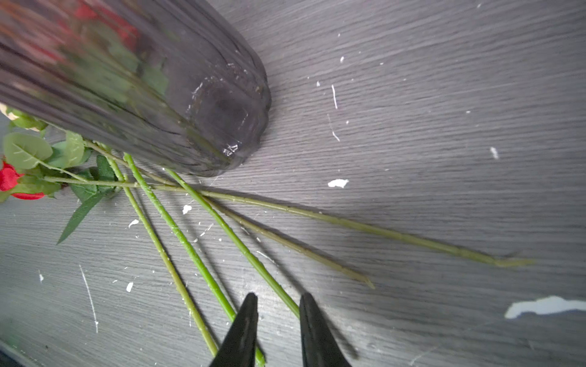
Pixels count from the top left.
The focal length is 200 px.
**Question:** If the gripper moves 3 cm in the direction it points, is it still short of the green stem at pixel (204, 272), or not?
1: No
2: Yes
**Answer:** 2

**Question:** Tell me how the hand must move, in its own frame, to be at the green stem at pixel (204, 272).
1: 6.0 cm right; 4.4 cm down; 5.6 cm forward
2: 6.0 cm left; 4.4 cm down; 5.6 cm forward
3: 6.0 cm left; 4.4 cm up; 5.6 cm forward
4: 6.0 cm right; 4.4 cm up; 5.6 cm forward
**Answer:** 2

